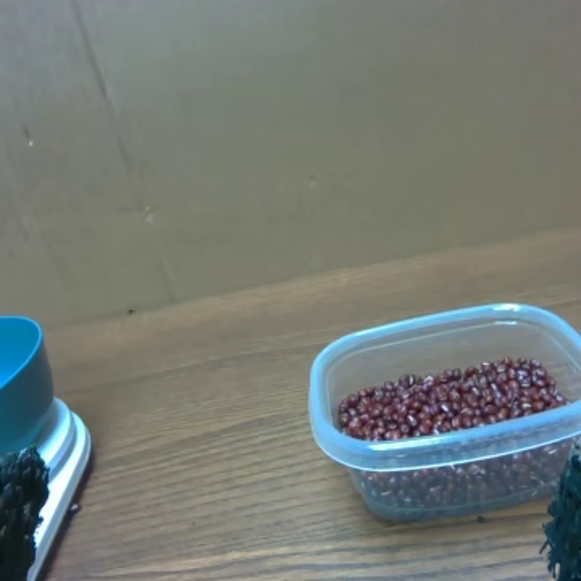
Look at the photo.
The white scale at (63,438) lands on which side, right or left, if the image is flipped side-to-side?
right
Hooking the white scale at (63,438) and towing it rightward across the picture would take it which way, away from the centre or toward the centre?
toward the centre
